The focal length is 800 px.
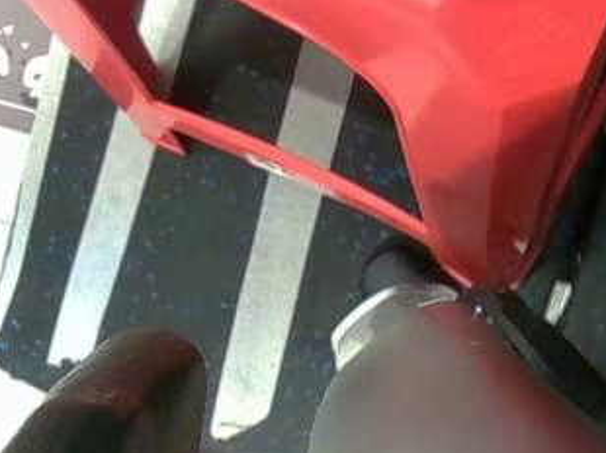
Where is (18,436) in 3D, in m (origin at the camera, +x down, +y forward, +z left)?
(0.019, 0.072, 0.025)

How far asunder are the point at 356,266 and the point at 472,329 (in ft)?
1.298

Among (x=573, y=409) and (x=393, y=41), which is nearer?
(x=573, y=409)

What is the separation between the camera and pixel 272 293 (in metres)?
0.626

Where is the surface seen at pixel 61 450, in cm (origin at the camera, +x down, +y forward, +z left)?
(1.9, 6.8, 2.0)

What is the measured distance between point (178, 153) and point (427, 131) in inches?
15.11

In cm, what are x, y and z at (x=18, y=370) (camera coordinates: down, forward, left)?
(12.0, 66.9, 23.3)

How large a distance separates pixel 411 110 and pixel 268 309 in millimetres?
374

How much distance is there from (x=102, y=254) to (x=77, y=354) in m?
0.084

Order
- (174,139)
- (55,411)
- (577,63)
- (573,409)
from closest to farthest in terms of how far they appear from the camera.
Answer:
1. (55,411)
2. (573,409)
3. (577,63)
4. (174,139)

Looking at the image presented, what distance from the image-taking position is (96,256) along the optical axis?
2.155ft

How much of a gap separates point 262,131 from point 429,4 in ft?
1.418

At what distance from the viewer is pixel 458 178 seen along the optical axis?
321mm

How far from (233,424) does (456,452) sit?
0.516 metres

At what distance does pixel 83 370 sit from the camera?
84mm

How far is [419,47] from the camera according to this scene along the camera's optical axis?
0.221 meters

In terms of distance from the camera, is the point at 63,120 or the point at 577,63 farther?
the point at 63,120

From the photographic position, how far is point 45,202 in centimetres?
66.9

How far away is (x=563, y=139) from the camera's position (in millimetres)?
277

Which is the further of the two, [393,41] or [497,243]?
[497,243]

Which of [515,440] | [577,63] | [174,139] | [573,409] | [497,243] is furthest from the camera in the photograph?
[174,139]

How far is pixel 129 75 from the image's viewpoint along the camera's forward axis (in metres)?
0.483

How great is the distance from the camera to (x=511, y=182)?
12.11 inches
